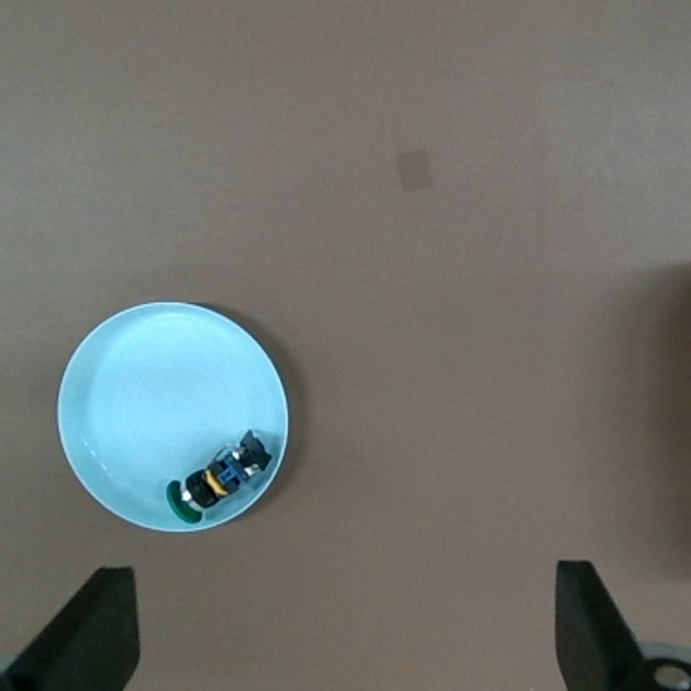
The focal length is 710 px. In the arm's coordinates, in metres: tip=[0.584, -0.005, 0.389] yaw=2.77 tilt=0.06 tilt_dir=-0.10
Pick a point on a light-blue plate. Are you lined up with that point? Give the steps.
Light-blue plate: at (167, 383)
Where the gripper would land: (412, 336)
Offset right in the picture: about -0.199 m
Offset up in the picture: about -0.036 m
Picture right, in the arm's axes = (cos(yaw), sin(yaw)) = (cos(2.77), sin(2.77)) = (-0.932, 0.363)
Picture up, in the arm's axes = (-sin(yaw), cos(yaw)) = (-0.363, -0.932)
Move = offset right * picture right + offset up * picture up = -0.199 * (-0.932, 0.363) + (-0.036) * (-0.363, -0.932) = (0.199, -0.039) m
Target = tip + move = (0.584, -0.005) + (0.199, -0.039) = (0.783, -0.044) m
Distance to move = sqrt(0.199^2 + (-0.039)^2) = 0.203 m
Lined up (within 0.02 m)? 0.203 >= 0.02, so no
